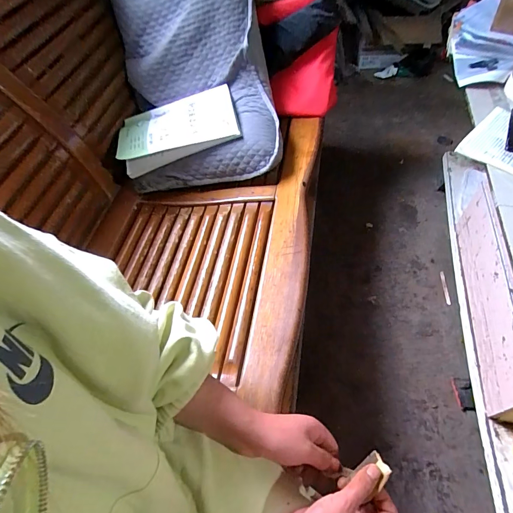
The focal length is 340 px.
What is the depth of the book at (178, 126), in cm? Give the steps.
Edge pixels: (115, 155), (234, 108)
True size ~ 32.0 cm
Apparent size = sqrt((234 - 115)**2 + (155 - 108)**2) = 128 px
Distance = focal length * true size / apparent size = 340 * 32.0 / 128 = 85.0 cm
